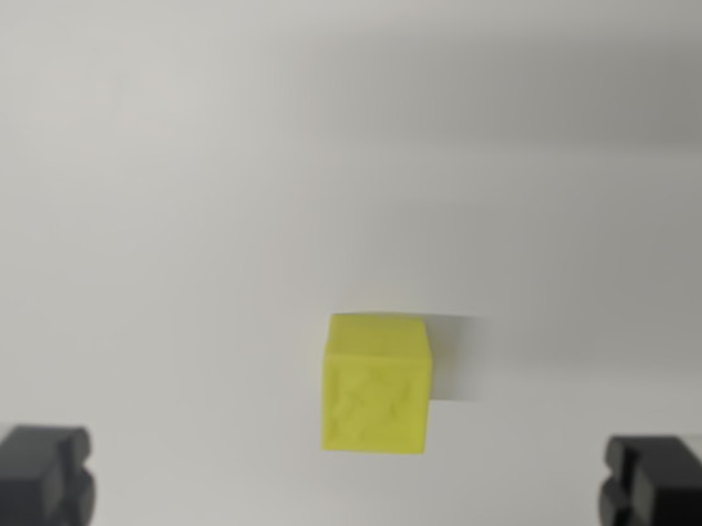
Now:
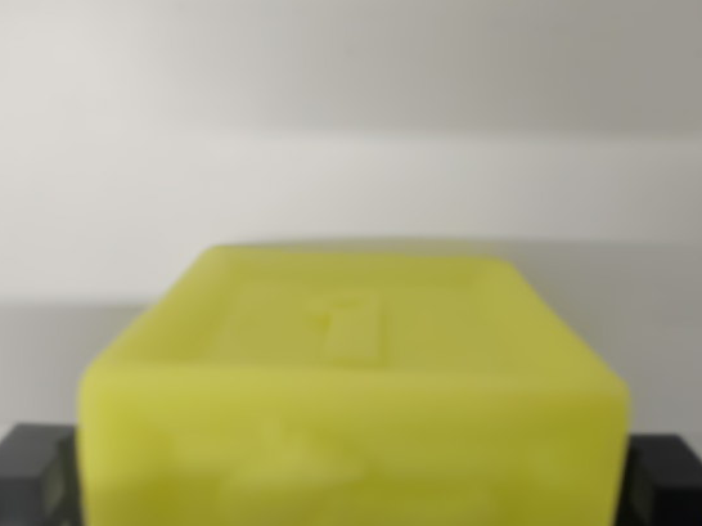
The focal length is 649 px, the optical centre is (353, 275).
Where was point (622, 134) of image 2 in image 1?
[458, 285]
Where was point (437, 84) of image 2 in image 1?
[402, 270]
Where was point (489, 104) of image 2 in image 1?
[417, 276]
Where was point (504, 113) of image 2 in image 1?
[422, 279]
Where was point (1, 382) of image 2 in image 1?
[264, 355]
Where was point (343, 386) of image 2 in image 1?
[375, 361]
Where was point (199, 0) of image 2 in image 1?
[333, 248]
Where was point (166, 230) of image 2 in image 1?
[319, 310]
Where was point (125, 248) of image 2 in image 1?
[306, 315]
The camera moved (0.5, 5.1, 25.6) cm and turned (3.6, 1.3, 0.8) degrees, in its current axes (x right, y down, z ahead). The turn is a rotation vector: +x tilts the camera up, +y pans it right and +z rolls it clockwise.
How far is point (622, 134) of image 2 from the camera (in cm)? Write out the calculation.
Match in image 1: (458, 285)
Lens distortion: small
Corrected for the turn = (458, 285) rotated by (-3.6, -1.3, -0.8) degrees = (444, 324)
Shift in y = 324 - 134 = 190 px
Pixels from centre = 324 - 275 = 49 px
Depth = (focal length · move down - pixels from centre · move ahead) / shift = (649 · 5.1 - 49 · 25.6) / 190 = (3309.9 - 1254.4) / 190 = 2055.5 / 190 = 10.8 cm
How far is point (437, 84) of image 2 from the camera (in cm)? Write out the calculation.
Match in image 1: (402, 270)
Lens distortion: small
Corrected for the turn = (402, 270) rotated by (-3.6, -1.3, -0.8) degrees = (387, 310)
Shift in y = 310 - 84 = 226 px
Pixels from centre = 310 - 275 = 35 px
Depth = (focal length · move down - pixels from centre · move ahead) / shift = (649 · 5.1 - 35 · 25.6) / 226 = (3309.9 - 896) / 226 = 2413.9 / 226 = 10.7 cm
